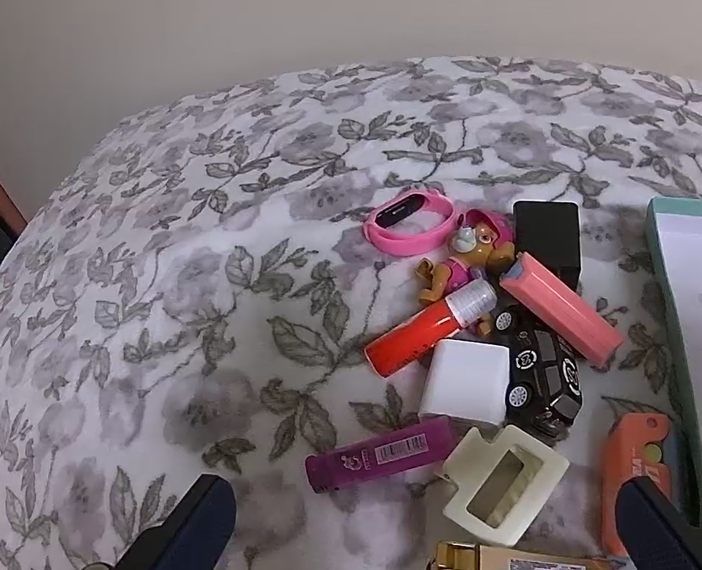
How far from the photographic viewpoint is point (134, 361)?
1.045ft

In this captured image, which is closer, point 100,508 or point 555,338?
point 555,338

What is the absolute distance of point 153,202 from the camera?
46.9 centimetres

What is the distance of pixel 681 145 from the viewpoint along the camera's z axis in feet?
1.01

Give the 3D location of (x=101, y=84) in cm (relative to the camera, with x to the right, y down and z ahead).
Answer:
(-50.5, -40.9, 73.3)

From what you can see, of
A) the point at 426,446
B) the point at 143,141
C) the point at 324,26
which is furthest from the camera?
the point at 143,141

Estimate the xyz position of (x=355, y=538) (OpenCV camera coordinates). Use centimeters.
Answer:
(-0.1, 12.3, 19.5)

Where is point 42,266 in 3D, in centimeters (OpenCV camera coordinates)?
(-40.6, -4.1, 48.8)

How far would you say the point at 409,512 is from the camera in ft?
0.65

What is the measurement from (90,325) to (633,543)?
1.398 feet

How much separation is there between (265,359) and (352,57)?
0.46 m

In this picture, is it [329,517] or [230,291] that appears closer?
[329,517]

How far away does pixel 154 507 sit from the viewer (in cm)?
23.6

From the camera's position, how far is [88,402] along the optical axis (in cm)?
30.9

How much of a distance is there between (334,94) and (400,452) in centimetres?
43.5

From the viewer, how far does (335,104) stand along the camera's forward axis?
48.6cm

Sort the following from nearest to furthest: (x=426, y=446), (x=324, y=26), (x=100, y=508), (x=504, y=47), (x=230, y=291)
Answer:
(x=426, y=446) → (x=100, y=508) → (x=230, y=291) → (x=504, y=47) → (x=324, y=26)

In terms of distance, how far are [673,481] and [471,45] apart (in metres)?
0.52

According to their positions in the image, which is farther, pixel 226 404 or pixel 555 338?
pixel 226 404

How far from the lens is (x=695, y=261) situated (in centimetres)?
23.1

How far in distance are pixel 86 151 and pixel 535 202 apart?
40.11 inches

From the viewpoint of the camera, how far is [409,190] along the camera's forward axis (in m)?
0.34

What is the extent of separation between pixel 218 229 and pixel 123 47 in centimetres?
56.4
